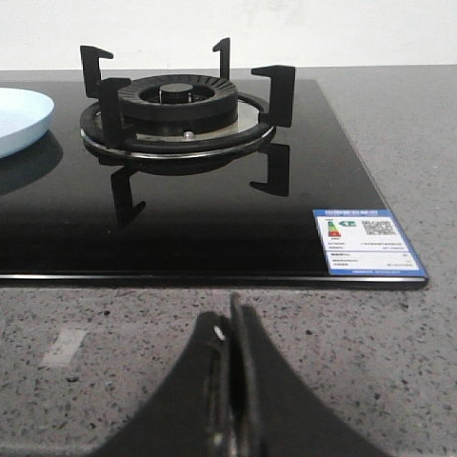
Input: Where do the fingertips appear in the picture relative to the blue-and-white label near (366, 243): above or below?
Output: The fingertips appear below the blue-and-white label near (366, 243) in the picture.
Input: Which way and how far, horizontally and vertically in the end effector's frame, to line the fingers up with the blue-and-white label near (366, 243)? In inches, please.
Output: Move 3.0 inches right and 1.2 inches down.
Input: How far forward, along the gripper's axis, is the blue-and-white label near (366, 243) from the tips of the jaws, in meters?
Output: That'd be 0.136 meters.
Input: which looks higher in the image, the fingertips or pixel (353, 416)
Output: In the image, the fingertips appear higher than pixel (353, 416).
